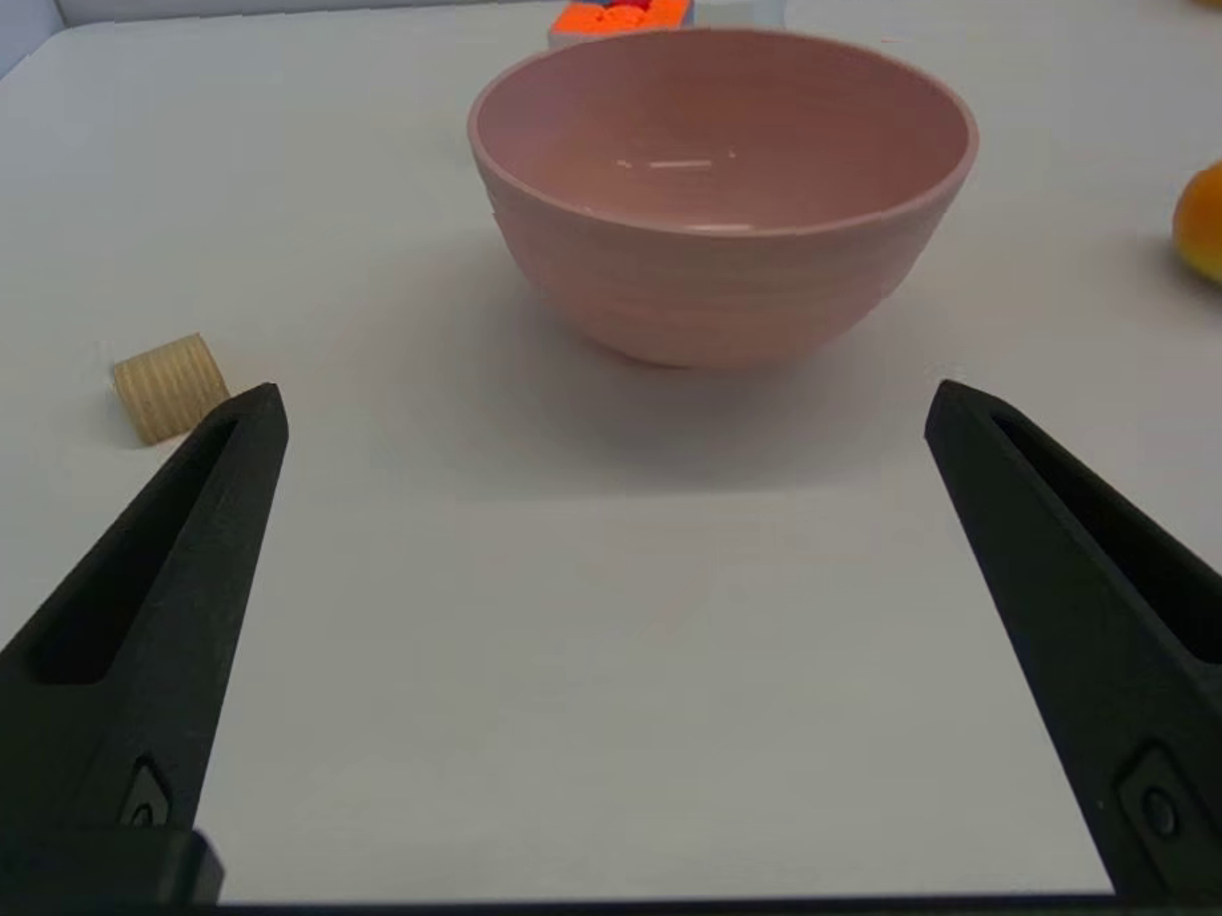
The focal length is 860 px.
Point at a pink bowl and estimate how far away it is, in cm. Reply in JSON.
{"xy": [727, 168], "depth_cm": 32.1}
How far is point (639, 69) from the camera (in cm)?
31.0
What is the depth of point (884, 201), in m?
0.28
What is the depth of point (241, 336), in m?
0.31
